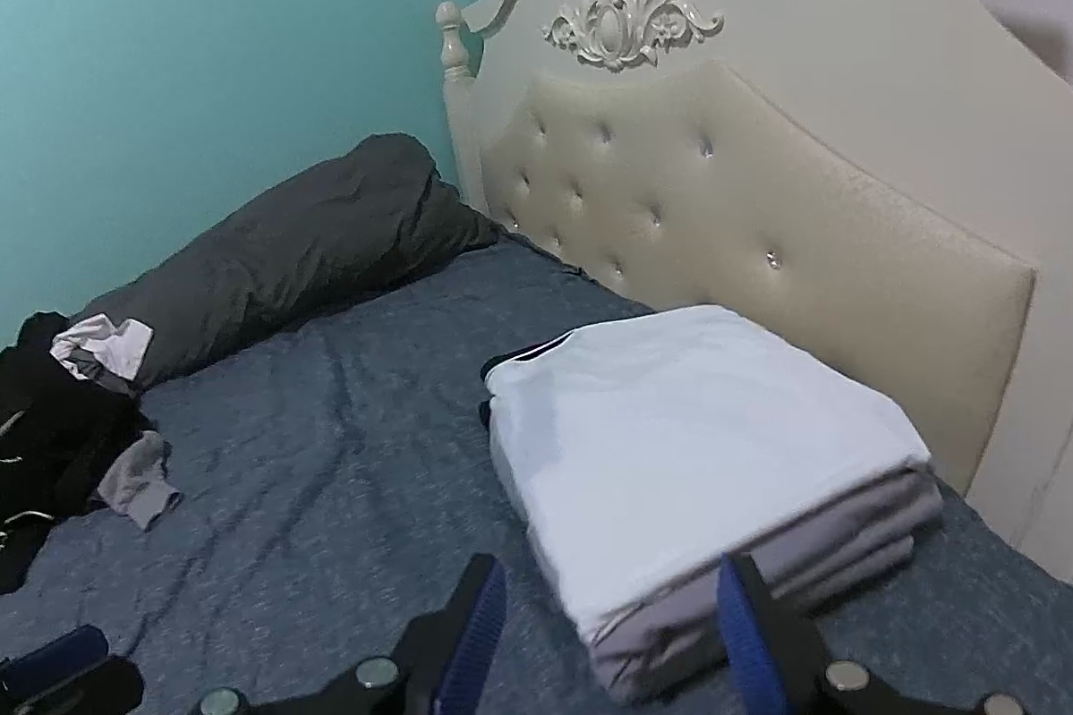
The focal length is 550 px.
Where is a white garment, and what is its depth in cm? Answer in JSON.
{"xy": [650, 446], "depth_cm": 36.1}
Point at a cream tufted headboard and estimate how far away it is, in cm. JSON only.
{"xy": [680, 192], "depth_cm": 58.7}
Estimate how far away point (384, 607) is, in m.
0.427
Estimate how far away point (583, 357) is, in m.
0.494
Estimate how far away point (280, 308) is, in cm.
87.5
